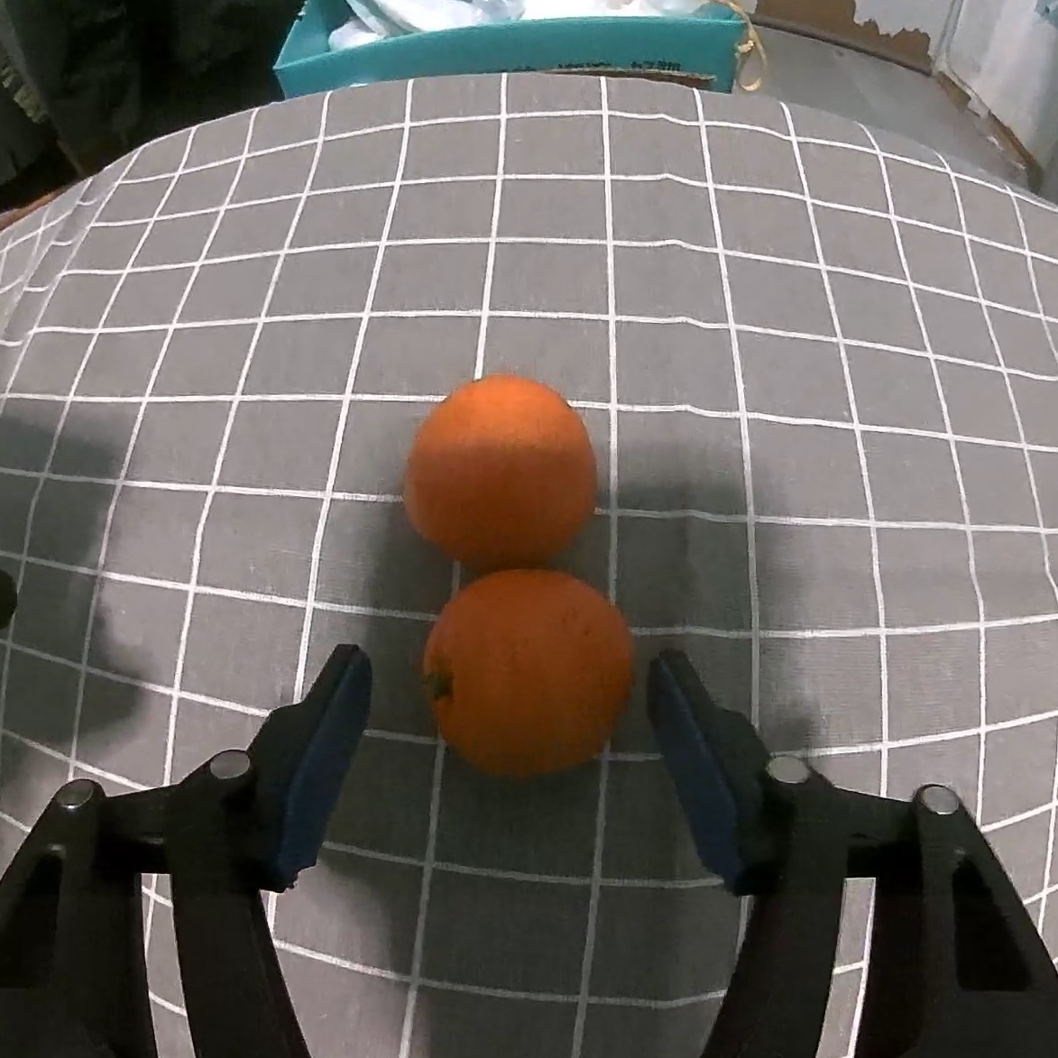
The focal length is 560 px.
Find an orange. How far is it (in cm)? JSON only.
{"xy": [527, 654], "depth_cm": 10.0}
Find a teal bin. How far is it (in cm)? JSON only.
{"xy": [617, 48], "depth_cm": 28.5}
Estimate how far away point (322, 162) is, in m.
0.193
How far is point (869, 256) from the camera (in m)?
0.163
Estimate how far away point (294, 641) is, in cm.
14.3
